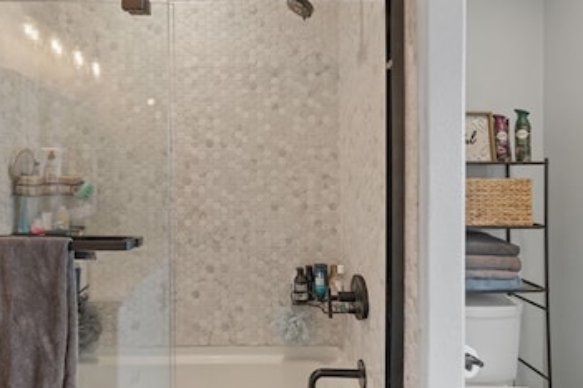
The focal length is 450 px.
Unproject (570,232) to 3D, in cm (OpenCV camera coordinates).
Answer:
(134, 17, 235)

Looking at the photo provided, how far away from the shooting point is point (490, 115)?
2243mm

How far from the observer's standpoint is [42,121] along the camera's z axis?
1466 mm

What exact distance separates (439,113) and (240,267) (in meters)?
1.40

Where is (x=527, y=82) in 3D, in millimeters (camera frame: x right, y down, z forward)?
(1221, -600, 2435)

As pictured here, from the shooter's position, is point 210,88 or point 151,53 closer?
point 151,53

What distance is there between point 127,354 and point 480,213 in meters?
1.58

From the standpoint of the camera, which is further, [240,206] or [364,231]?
[240,206]

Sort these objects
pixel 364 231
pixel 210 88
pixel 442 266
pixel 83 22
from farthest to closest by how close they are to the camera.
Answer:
1. pixel 210 88
2. pixel 364 231
3. pixel 83 22
4. pixel 442 266

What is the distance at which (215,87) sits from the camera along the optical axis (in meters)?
2.17

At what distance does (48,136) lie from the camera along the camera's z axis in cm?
147

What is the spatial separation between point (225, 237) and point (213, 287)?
25 cm

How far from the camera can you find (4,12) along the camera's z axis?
136 centimetres

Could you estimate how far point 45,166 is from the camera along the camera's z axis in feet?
4.84

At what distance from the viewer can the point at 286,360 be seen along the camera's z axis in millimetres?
2235

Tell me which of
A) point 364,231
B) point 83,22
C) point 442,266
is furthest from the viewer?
point 364,231

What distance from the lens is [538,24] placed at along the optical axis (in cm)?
242

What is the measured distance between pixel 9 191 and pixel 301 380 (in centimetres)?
149

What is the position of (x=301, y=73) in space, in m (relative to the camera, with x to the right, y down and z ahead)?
(0.04, -0.59, 2.16)

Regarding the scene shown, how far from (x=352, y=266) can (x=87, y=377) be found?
1098 mm

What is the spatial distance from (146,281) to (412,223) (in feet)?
3.10

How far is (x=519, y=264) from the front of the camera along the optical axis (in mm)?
2097

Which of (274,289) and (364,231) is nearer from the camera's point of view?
(364,231)
